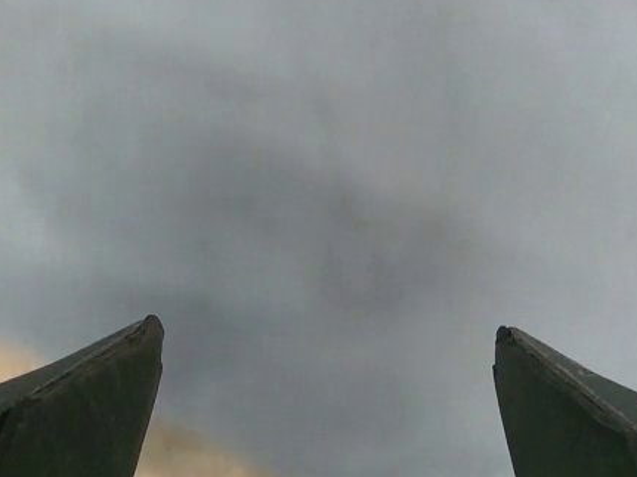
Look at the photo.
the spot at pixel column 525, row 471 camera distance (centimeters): 11.8
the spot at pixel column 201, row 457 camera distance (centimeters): 22.8
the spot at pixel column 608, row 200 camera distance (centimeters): 25.3
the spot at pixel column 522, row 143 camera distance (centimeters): 23.6
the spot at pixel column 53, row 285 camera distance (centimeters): 19.9
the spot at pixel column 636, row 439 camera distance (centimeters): 7.4
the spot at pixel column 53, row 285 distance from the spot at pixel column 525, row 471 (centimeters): 15.9
